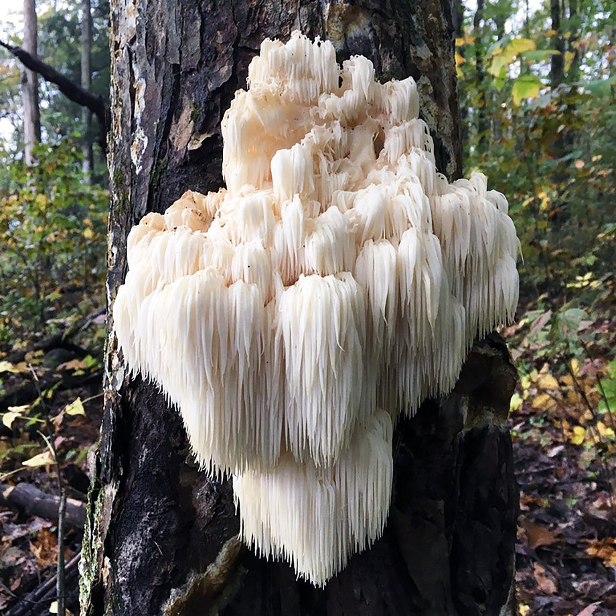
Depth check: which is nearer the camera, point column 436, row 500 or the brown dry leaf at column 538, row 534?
Point column 436, row 500
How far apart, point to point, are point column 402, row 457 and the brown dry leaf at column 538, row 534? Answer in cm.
About 63.4cm
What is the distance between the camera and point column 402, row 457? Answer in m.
About 0.782m
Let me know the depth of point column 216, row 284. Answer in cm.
About 62.8cm
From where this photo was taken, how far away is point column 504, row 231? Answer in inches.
About 26.6in
